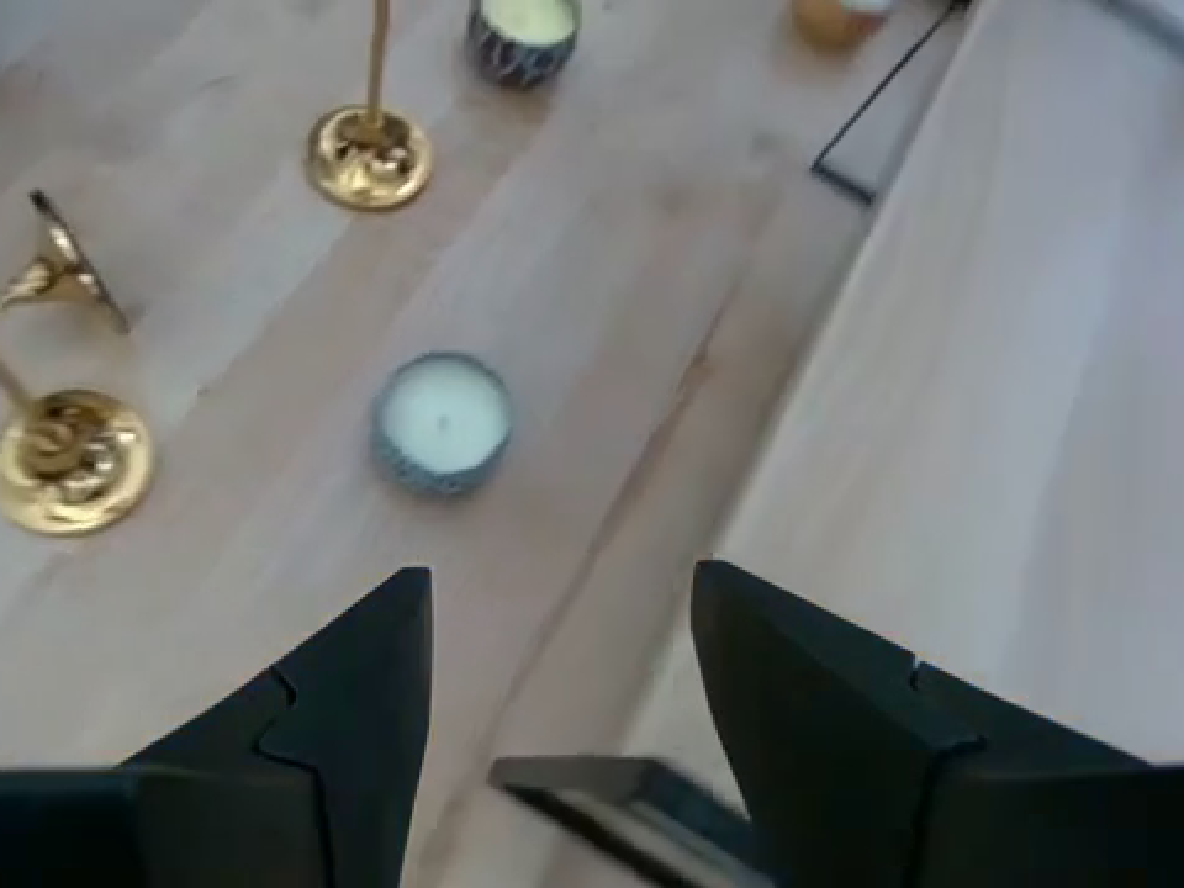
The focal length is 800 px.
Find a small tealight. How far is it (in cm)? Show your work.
Location: (440, 408)
Edges: (442, 353), (442, 494)
Size in pixels = 494 - 353 = 141 px
True size: about 6.3 cm
Distance = focal length * true size / size in pixels = 800 * 6.3 / 141 = 35.7 cm
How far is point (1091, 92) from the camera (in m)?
0.335
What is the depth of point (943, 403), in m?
0.264
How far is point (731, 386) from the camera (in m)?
0.426
